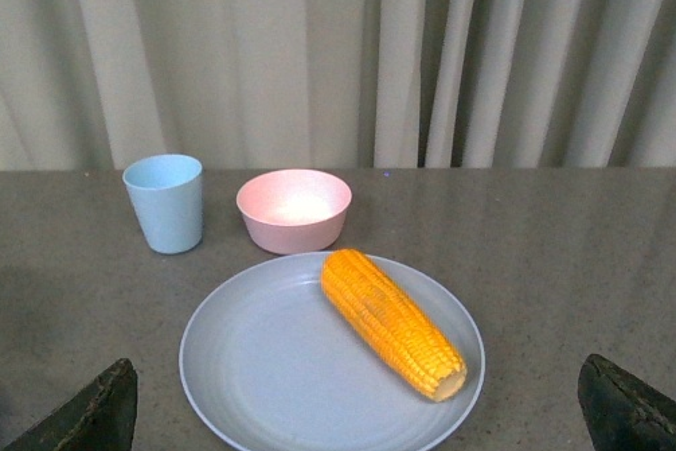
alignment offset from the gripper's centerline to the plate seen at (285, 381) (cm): 3 left and 22 down
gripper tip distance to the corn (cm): 30
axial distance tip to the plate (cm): 23
